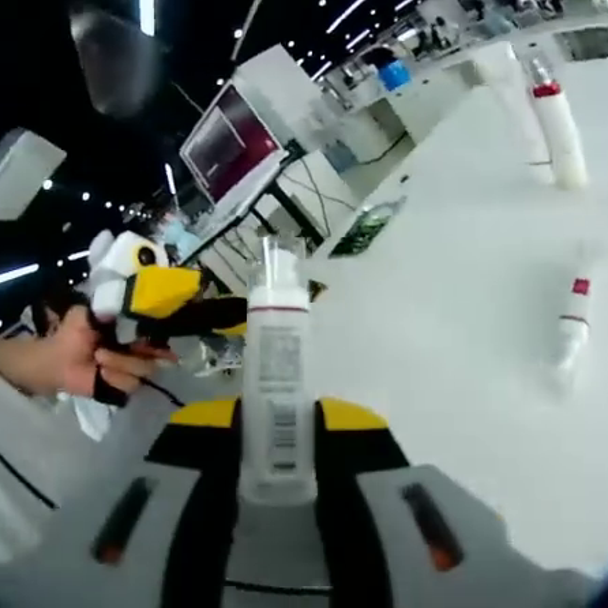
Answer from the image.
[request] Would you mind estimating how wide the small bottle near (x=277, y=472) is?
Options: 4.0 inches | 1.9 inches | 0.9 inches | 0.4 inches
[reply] 0.9 inches
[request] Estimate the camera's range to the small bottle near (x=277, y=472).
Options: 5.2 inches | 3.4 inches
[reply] 3.4 inches
